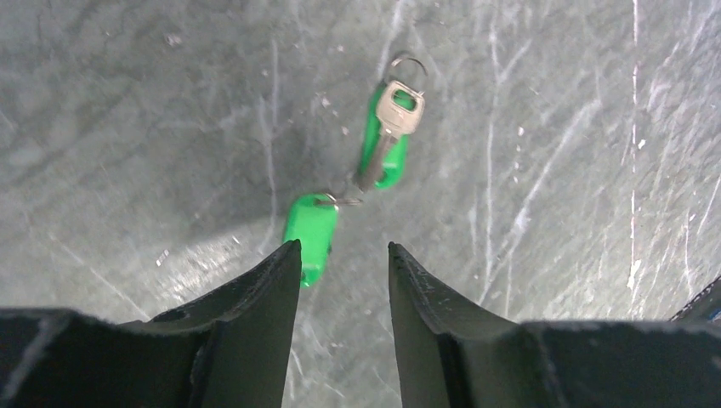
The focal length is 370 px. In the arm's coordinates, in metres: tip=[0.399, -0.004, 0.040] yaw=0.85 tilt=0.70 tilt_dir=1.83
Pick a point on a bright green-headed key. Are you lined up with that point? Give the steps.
Bright green-headed key: at (311, 217)
Where the gripper would land, going straight down: (321, 225)
Gap right in the image ≈ -0.005 m
Gap up in the image ≈ 0.005 m
Image right, in the arm's axes = (cos(yaw), sin(yaw)) = (cos(0.85), sin(0.85)) = (0.660, 0.751)
Image up, in the arm's axes = (-sin(yaw), cos(yaw)) = (-0.751, 0.660)
Move = gap right × image right + gap up × image up = -0.005 × (0.660, 0.751) + 0.005 × (-0.751, 0.660) = (-0.007, 0.000) m
New position = tip + move = (0.399, -0.004) + (-0.007, 0.000) = (0.392, -0.004) m
Distance to move = √((-0.007)² + 0.000²) = 0.007 m
Lined up (within 0.02 m)? 0.007 < 0.02, so yes
